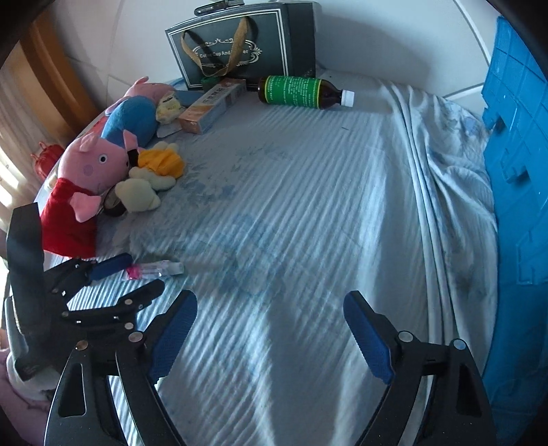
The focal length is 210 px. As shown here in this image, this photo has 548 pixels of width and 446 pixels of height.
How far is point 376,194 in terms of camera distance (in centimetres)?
20.3

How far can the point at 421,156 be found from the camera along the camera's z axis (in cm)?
20.7

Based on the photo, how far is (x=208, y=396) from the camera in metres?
0.14

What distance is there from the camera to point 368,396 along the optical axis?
122 millimetres

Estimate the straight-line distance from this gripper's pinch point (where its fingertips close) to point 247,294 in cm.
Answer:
5.6

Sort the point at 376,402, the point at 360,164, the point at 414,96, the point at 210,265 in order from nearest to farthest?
the point at 376,402 → the point at 210,265 → the point at 360,164 → the point at 414,96

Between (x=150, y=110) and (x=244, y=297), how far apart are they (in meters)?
0.33

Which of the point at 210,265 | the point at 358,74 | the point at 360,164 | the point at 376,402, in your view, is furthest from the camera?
the point at 358,74

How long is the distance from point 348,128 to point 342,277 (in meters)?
0.21

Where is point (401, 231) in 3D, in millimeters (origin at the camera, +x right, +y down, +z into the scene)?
(130, -3, 180)

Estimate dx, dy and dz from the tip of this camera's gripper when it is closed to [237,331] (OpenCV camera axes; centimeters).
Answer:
(-2.9, 4.6, 3.7)

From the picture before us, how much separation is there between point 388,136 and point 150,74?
68.3 centimetres

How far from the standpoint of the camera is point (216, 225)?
21.3cm

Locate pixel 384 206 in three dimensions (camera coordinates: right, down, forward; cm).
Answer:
(11.8, -2.9, 19.4)

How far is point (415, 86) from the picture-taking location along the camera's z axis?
1.004ft

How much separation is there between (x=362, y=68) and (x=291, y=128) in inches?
11.51

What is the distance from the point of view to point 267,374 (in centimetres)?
14.7

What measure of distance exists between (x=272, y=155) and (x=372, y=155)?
12.6 centimetres

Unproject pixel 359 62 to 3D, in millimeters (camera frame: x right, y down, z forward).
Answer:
(198, -379, 319)

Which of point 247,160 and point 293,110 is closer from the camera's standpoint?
point 247,160

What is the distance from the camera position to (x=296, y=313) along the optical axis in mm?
167

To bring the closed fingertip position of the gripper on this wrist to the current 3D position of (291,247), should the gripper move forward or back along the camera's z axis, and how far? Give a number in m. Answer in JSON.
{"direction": "forward", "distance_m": 0.063}

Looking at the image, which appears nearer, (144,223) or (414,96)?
(144,223)

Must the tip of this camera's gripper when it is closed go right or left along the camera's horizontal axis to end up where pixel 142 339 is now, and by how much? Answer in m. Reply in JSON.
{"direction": "left", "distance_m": 0.053}

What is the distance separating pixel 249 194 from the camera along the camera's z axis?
0.736ft

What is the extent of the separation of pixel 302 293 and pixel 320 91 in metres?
0.27

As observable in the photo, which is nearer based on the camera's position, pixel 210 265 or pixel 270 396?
pixel 270 396
